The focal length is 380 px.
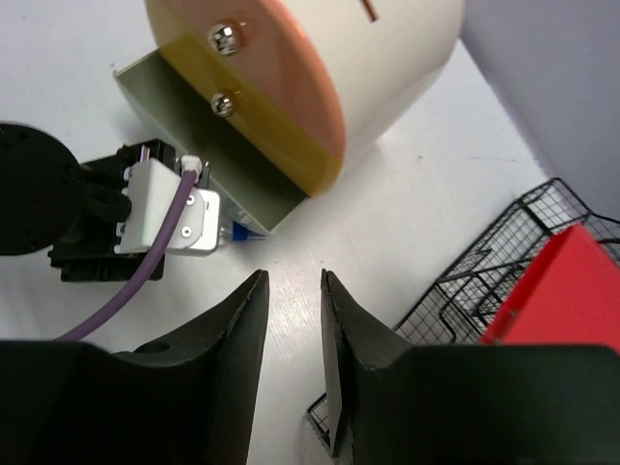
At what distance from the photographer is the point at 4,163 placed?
0.152m

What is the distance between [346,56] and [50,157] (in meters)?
0.180

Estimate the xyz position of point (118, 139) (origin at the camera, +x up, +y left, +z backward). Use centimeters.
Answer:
(11.5, 22.5, -44.1)

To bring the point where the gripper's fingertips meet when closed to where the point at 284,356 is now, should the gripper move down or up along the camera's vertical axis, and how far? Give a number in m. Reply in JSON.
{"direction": "down", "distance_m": 0.111}

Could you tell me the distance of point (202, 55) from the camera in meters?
0.311

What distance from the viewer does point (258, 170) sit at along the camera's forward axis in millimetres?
369

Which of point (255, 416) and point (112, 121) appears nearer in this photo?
point (255, 416)

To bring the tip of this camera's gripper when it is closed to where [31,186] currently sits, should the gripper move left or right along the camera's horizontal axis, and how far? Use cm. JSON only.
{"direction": "left", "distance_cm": 11.4}

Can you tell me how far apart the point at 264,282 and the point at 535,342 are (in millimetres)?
155

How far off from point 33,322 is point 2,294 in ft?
0.140

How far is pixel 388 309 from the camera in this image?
0.447 metres

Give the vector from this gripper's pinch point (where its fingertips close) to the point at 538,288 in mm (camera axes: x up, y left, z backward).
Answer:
(-12, -137, -66)

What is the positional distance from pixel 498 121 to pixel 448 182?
13.9 cm

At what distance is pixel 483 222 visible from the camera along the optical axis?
50.3 cm

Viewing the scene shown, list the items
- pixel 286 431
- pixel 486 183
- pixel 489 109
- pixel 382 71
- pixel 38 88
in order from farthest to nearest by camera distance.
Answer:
pixel 489 109 > pixel 486 183 > pixel 38 88 > pixel 286 431 > pixel 382 71

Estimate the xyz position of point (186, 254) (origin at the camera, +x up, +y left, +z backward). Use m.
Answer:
(-0.010, 0.080, -0.244)

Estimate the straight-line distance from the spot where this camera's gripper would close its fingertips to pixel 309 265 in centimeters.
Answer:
29.4

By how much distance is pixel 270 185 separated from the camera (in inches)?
14.40

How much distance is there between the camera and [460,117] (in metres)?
0.542

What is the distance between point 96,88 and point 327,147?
1.112 ft

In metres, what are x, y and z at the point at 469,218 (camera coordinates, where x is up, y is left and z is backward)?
(0.026, -0.210, -0.500)

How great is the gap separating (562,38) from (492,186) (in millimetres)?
193

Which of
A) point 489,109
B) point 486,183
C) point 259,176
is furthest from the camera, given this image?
point 489,109

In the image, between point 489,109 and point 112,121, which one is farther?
point 489,109

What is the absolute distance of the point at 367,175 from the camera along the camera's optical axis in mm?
490

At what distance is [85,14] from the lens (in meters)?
0.478

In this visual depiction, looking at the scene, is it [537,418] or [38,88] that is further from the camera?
[38,88]
